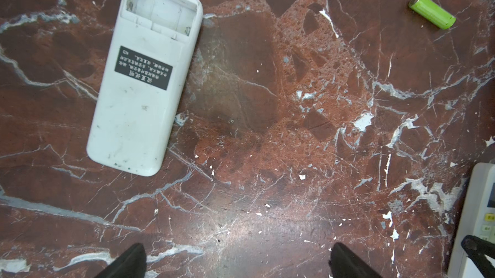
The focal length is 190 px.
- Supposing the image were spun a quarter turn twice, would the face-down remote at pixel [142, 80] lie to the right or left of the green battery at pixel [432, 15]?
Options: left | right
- right
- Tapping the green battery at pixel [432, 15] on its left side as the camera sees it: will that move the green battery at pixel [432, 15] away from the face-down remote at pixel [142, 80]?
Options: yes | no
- yes
